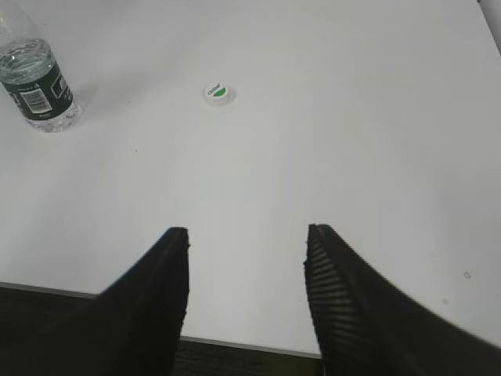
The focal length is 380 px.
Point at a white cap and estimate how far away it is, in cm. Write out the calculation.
Position in the image: (216, 93)
Opposite edges: (203, 94), (230, 94)
Size in the image = 230 - 203 = 27 px
Physical size ≈ 3.5 cm
Depth = focal length × physical size / size in the image = 380 × 3.5 / 27 = 49.3 cm
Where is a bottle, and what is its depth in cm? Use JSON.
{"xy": [34, 81], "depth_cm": 40.2}
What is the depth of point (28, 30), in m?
0.383
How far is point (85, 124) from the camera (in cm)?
45.7
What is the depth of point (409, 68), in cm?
52.6
